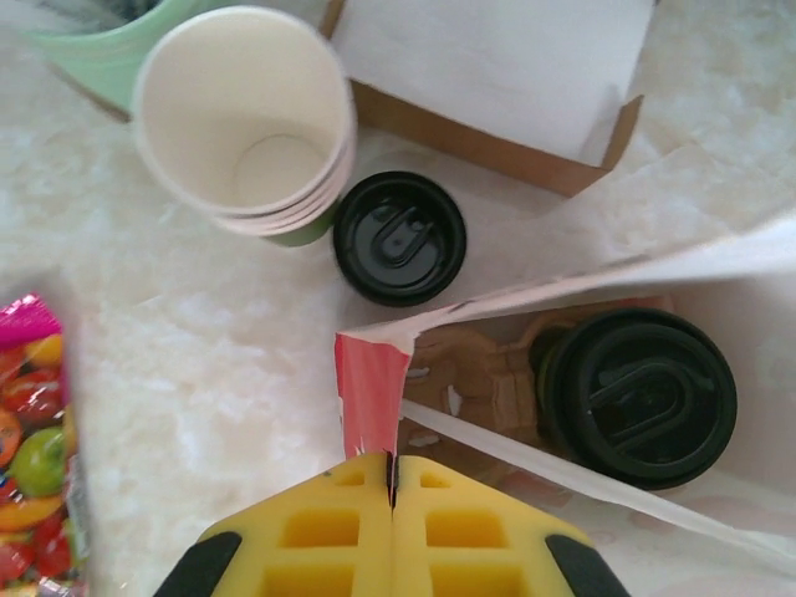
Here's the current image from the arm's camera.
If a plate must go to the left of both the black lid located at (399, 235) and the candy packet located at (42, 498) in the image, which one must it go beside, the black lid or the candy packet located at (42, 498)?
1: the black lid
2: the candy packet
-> 2
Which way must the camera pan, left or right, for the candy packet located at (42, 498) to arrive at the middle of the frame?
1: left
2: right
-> 1
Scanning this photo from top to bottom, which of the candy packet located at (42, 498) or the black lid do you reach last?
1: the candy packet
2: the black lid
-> 1
